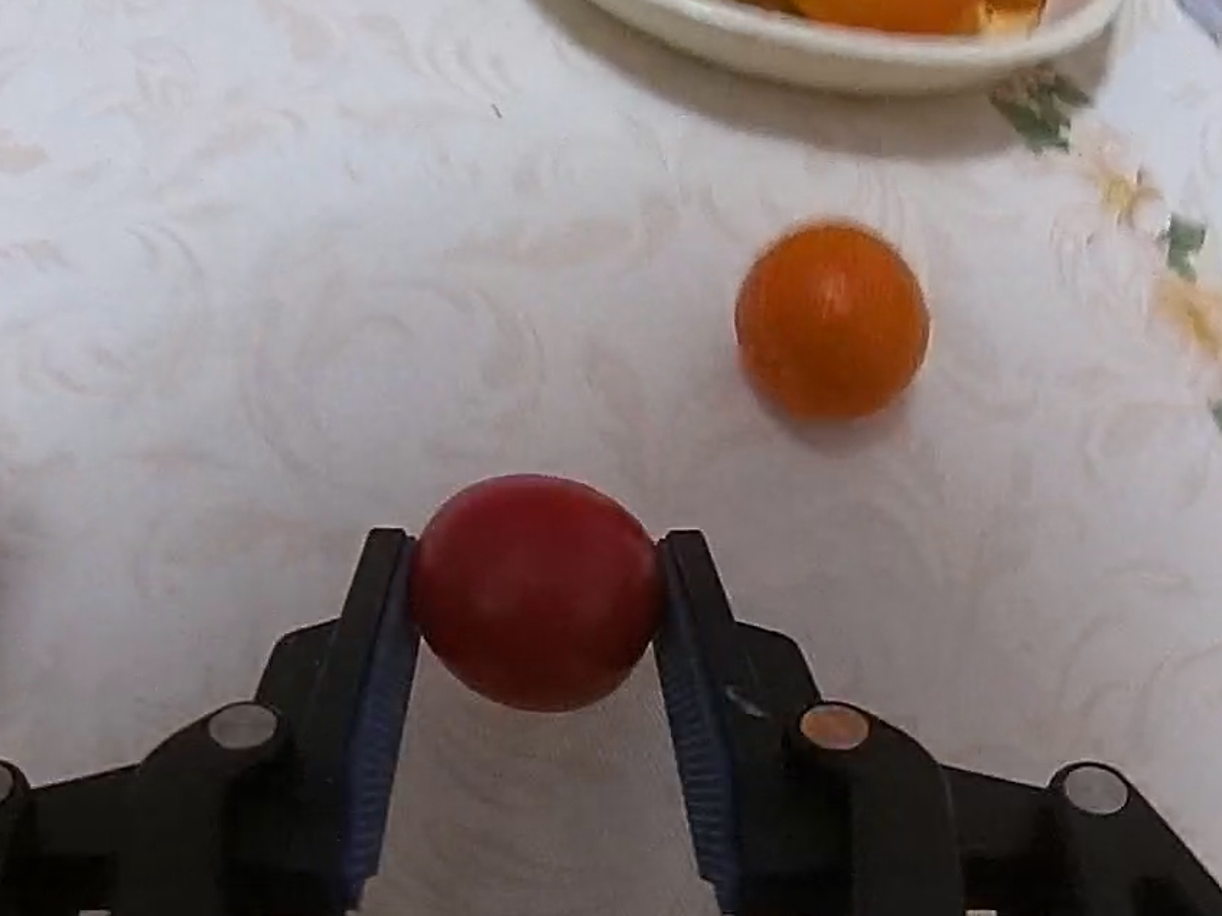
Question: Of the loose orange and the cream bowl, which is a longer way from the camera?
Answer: the cream bowl

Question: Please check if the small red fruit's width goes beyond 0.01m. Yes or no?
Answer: yes

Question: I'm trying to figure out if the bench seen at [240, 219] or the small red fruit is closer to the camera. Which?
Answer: the small red fruit

